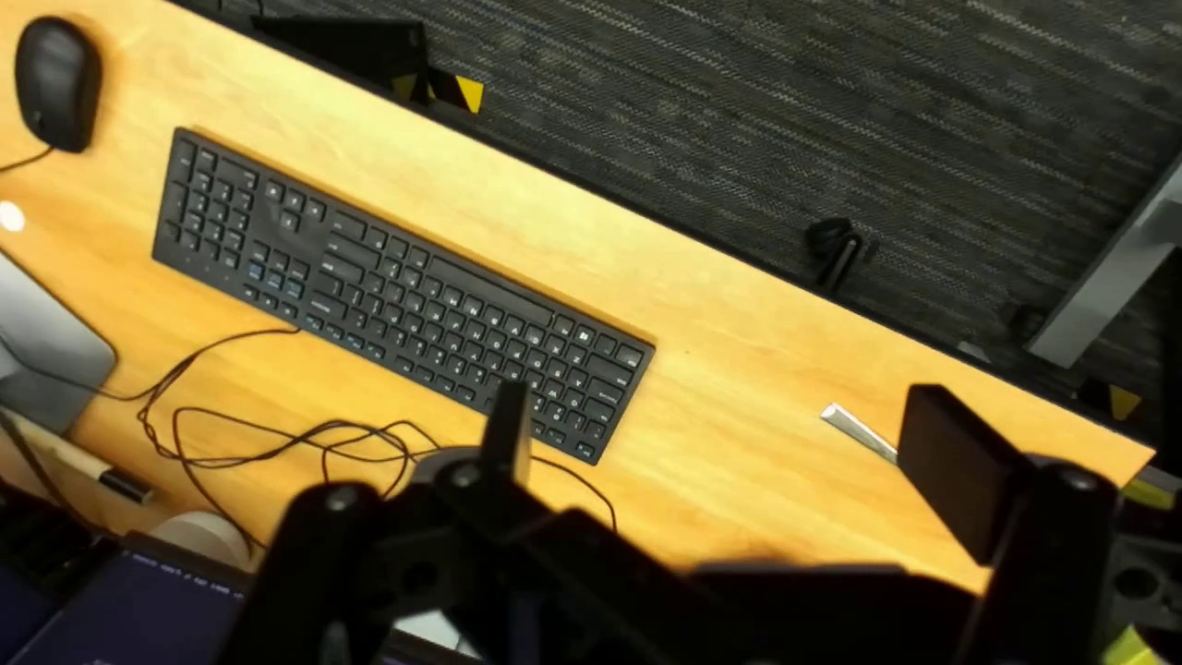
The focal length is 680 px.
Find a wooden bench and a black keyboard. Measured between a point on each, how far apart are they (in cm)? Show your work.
Wooden bench: pixel (757, 389), depth ≈ 56.5 cm
Black keyboard: pixel (401, 301), depth ≈ 60.2 cm
Difference across the image ≈ 31.7 cm
Depth difference = 60.2 - 56.5 = 3.7 cm
Distance = √(difference across the image² + depth difference²) = √(31.7² + 3.7²) = 31.9 cm
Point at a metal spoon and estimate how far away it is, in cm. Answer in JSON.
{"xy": [861, 432], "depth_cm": 56.1}
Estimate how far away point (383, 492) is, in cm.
71.4
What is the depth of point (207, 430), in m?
0.739
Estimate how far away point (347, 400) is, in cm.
67.9
